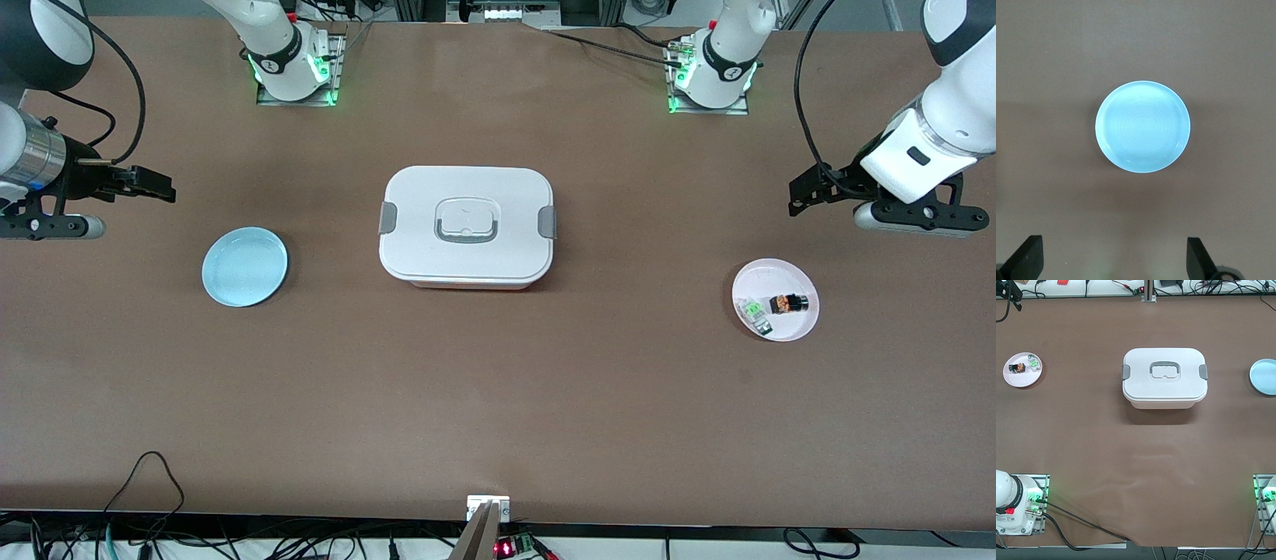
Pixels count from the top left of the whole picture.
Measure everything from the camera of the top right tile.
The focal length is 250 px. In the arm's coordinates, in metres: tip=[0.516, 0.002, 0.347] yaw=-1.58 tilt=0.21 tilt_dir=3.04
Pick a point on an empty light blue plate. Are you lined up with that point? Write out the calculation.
Empty light blue plate: pixel (1142, 126)
Spot straight below the gripper: (1130, 128)
Error right in the picture ≈ 0.026 m
Error up in the picture ≈ 0.003 m
Picture right, in the arm's axes = (cos(yaw), sin(yaw)) = (cos(-1.58), sin(-1.58)) = (-0.009, -1.000)
Picture up, in the arm's axes = (-sin(yaw), cos(yaw)) = (1.000, -0.009)
Move = error right × picture right + error up × picture up = 0.026 × (-0.009, -1.000) + 0.003 × (1.000, -0.009) = (0.003, -0.026) m
Target = tip + move = (0.516, 0.002) + (0.003, -0.026) = (0.519, -0.024) m
Distance to move = √(0.003² + (-0.026)²) = 0.026 m
Lined up (within 0.02 m)? 0.026 ≥ 0.02, so no
